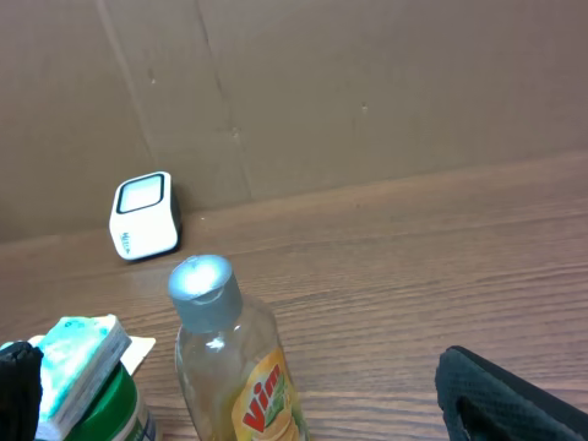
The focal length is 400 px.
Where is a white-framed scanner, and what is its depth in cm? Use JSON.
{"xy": [146, 210], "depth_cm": 55.6}
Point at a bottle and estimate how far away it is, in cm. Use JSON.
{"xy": [230, 361], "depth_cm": 18.5}
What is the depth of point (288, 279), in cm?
44.0
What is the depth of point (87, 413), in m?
0.229
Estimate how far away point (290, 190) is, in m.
0.638
